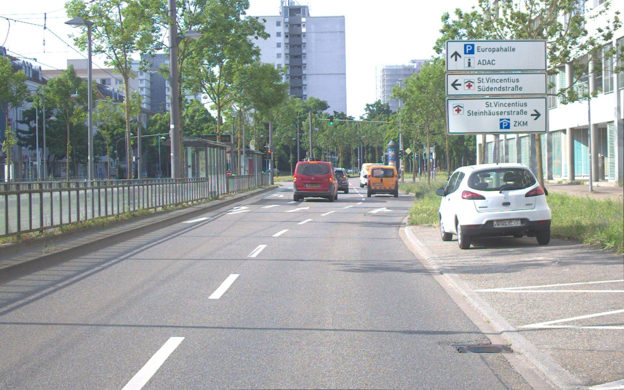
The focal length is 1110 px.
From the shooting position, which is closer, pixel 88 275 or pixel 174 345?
pixel 174 345

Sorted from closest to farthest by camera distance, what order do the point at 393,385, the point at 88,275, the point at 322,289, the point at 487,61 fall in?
the point at 393,385
the point at 322,289
the point at 88,275
the point at 487,61

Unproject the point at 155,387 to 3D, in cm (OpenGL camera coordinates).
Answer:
(-108, -136, -778)

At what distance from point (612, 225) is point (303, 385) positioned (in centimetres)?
1290

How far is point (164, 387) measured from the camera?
7.84 meters

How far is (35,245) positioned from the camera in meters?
18.4

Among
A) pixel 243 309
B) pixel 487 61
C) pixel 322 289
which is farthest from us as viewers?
pixel 487 61

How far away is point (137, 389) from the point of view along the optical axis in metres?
7.76

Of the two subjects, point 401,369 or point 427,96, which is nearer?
point 401,369

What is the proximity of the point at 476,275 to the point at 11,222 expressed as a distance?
7375 mm

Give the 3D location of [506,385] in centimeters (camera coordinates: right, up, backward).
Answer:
(143, -141, -813)

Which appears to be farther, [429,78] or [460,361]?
[429,78]

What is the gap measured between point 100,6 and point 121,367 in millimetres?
23759

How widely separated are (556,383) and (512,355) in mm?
1475

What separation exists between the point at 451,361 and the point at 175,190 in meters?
26.0

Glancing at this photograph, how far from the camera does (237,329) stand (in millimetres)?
10791

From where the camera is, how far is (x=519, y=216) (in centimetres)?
1971

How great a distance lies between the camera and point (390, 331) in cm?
1071

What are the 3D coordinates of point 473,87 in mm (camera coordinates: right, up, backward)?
(4419, 2781, -30060)

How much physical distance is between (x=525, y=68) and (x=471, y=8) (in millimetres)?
2714

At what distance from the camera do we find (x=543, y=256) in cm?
1784

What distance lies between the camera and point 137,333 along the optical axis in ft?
33.7

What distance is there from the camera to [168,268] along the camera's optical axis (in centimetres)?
1674
